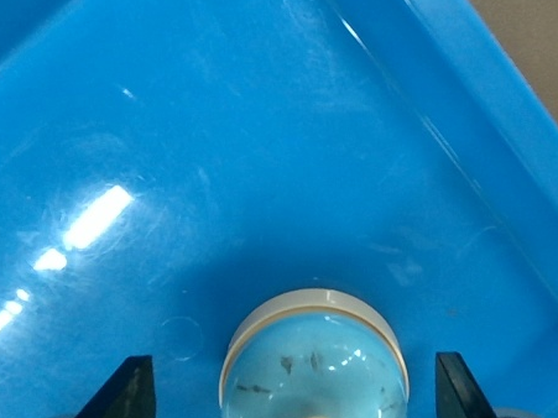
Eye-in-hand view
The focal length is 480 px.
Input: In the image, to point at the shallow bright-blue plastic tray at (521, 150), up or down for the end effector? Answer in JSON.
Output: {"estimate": "up"}
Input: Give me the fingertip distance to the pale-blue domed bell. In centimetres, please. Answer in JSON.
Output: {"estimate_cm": 2.9}
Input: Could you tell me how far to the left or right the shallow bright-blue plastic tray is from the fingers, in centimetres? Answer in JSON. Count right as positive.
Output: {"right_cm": 6.6}
